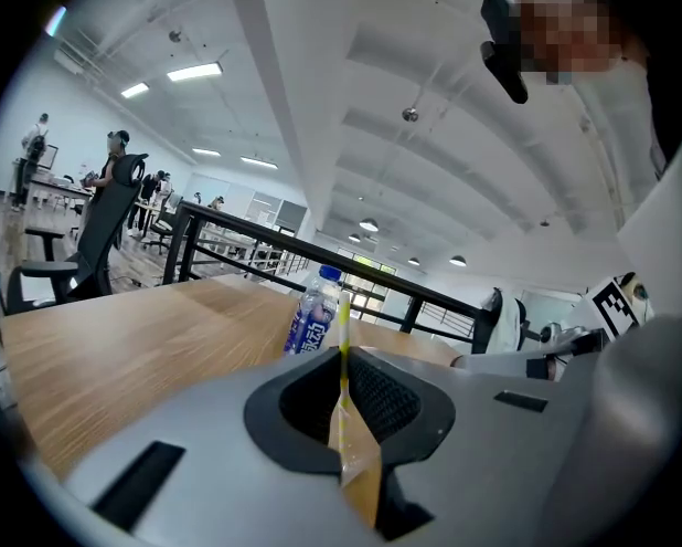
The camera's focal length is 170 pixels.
Query: So is the spot at pixel column 383, row 261 further from the camera than 4m, would you say?
Result: Yes.
Query: What's the camera depth reading for the spot at pixel column 414, row 348?
Result: It's 0.69m away.
Query: Could you estimate how far the spot at pixel column 352, row 338 is from the camera?
Result: Around 0.58m.
Query: Work out how much farther the spot at pixel column 496, row 258 lies from the camera than the spot at pixel column 471, row 161 does.
Result: Close to 2.02m.
